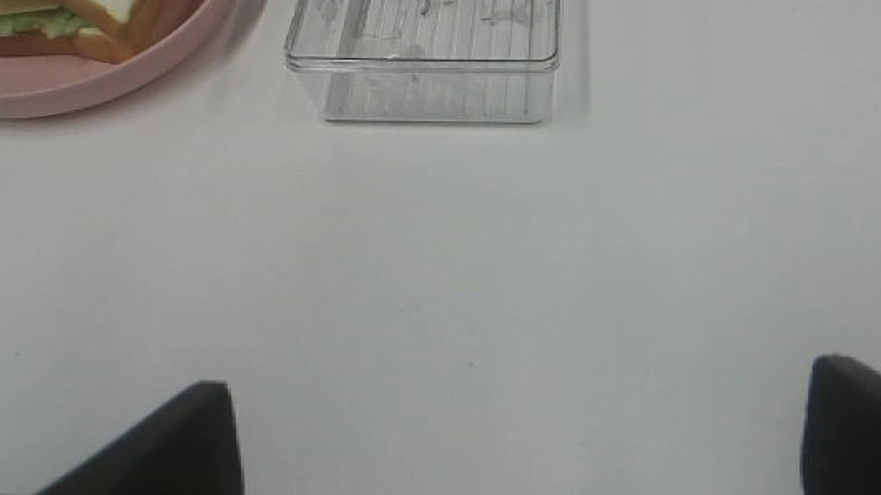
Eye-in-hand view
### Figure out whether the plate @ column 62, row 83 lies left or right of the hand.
Left.

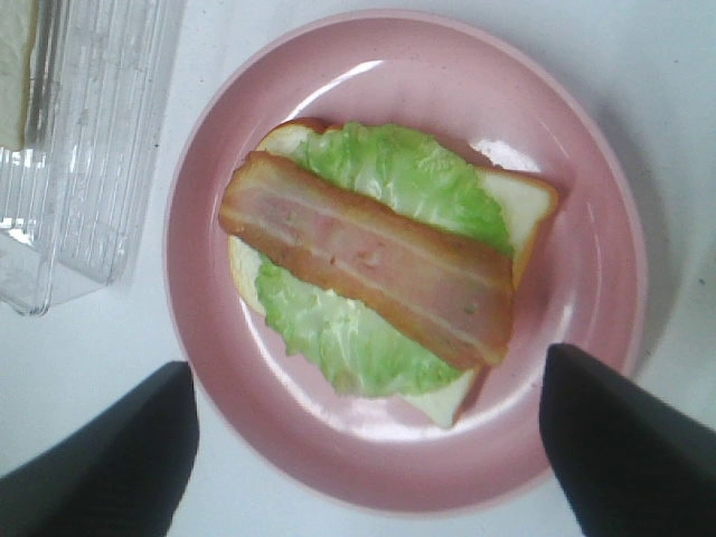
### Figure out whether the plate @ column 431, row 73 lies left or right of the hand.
Right.

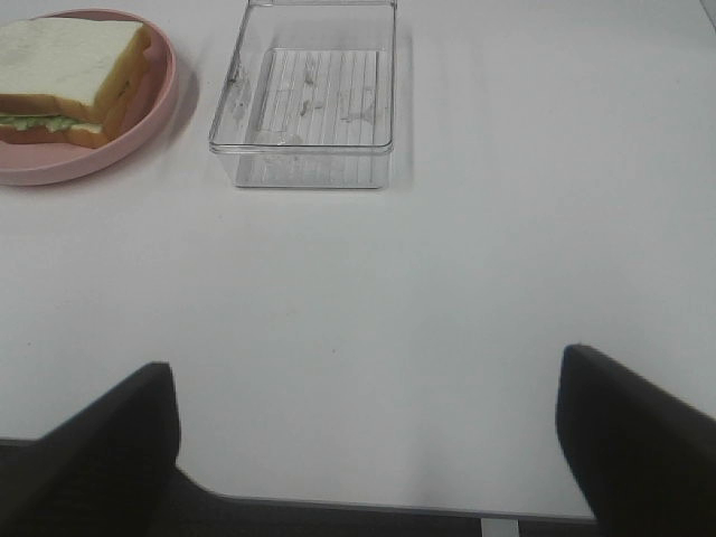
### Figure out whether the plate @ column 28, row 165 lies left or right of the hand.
Left.

